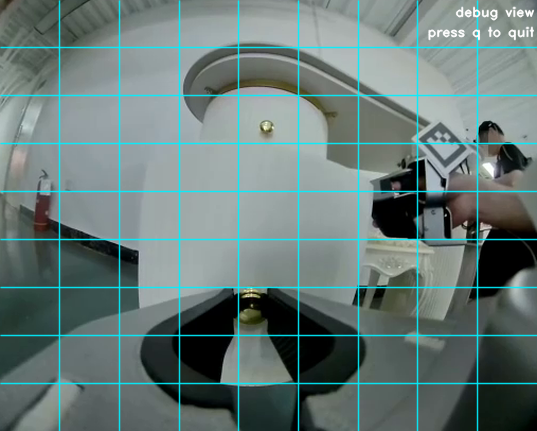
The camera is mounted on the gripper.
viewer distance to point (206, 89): 33.2 centimetres
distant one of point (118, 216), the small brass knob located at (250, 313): Point (118, 216)
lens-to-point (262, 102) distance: 29.4 centimetres
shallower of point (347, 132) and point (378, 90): Point (378, 90)
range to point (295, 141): 31.7 centimetres
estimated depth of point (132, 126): 72.7 centimetres
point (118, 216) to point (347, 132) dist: 121.2 centimetres
